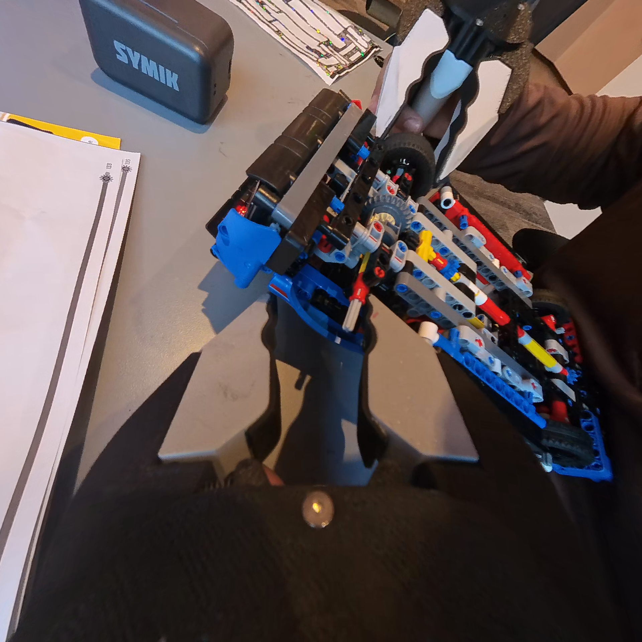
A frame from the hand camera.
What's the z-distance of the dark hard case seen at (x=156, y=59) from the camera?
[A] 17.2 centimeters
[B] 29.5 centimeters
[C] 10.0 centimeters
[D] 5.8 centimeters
A
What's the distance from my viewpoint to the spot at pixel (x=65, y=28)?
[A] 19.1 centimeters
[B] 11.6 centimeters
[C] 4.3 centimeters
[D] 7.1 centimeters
A
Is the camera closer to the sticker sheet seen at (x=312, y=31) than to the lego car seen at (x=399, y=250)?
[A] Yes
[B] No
B
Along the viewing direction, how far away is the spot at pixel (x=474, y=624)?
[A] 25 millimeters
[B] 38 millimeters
B
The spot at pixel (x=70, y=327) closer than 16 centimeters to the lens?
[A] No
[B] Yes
B
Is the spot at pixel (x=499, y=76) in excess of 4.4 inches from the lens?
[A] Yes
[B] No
A
